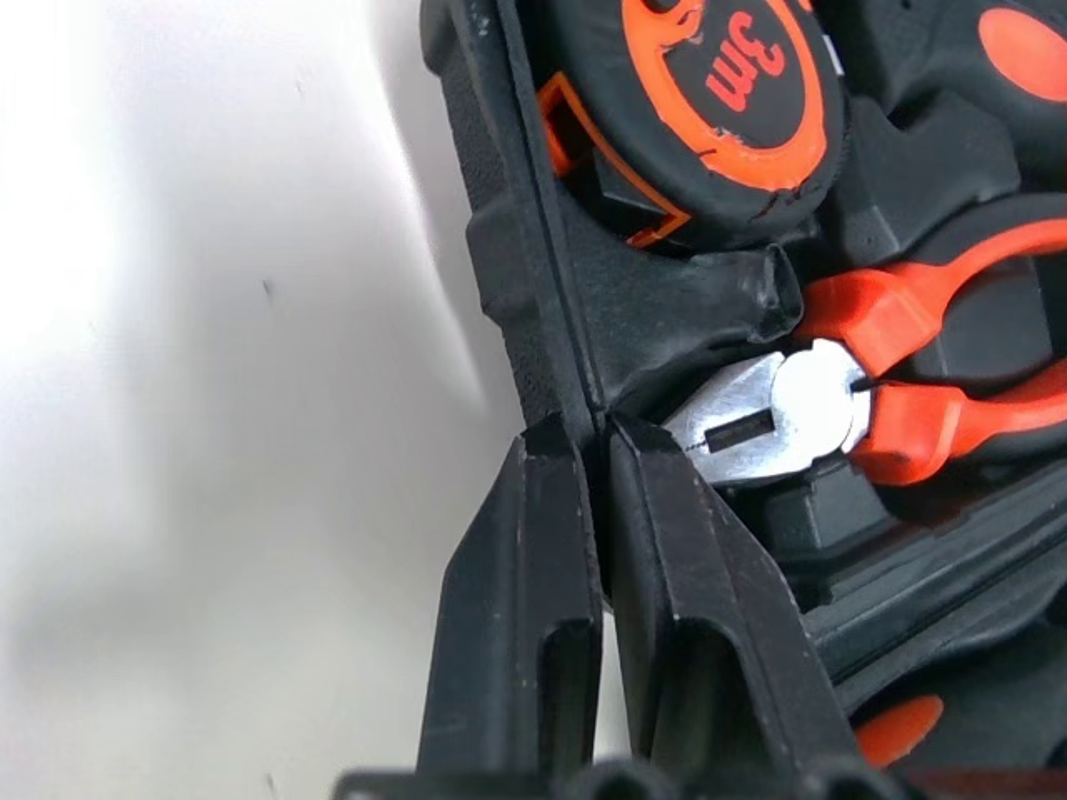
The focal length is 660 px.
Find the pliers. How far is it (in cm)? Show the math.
Pixel: (776, 412)
Opposite edges: (855, 270), (909, 484)
Span in the image = √((909 − 855)² + (484 − 270)²) = 221 px
Physical span ≈ 3.9 cm
Depth = focal length × physical span ÷ span in the image = 660 × 3.9 ÷ 221 = 11.6 cm
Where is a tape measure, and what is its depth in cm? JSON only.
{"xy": [694, 112], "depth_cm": 9.8}
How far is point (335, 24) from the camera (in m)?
0.13
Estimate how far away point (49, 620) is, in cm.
9.7
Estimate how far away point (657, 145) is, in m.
0.09
